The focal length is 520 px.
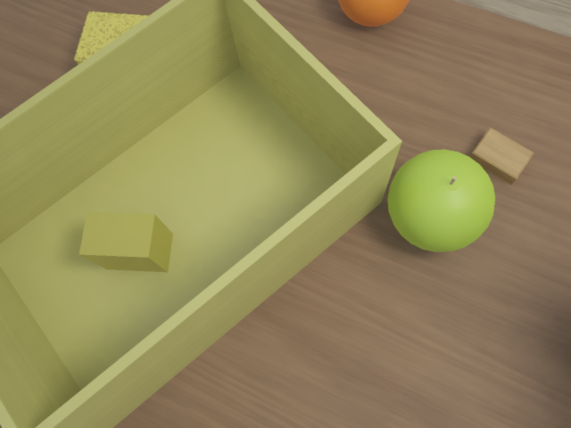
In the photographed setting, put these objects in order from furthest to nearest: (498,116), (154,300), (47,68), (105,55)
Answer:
(47,68) → (498,116) → (154,300) → (105,55)

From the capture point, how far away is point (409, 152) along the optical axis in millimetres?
470

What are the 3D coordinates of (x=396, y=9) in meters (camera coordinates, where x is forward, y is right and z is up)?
(0.476, 0.102, 0.189)

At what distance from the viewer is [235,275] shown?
12.63 inches

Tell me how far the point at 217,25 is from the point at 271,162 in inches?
4.98

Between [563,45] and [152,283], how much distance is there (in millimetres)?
444

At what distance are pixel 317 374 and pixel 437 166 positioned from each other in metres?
0.189

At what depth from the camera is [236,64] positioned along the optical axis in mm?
501

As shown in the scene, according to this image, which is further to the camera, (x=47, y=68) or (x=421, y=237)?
(x=47, y=68)

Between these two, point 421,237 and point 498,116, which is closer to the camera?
point 421,237

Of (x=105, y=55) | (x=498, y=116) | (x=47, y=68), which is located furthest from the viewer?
(x=47, y=68)

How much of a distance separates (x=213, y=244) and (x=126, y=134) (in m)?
0.129

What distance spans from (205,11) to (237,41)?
0.174 ft

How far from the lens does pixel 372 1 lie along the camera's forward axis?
0.465m

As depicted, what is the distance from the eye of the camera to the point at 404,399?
1.324 ft

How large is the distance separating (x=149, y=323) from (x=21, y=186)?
0.154 meters

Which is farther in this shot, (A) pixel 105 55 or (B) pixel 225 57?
(B) pixel 225 57

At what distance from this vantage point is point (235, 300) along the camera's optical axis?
14.45 inches

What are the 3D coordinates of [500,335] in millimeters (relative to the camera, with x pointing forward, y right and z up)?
(414, 173, -98)

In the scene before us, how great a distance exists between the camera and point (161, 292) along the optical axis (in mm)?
440

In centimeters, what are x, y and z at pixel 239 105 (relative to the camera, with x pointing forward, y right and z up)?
(49.3, -4.4, 10.3)

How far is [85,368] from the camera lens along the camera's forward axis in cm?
42.3

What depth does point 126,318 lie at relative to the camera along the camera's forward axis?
0.434 m
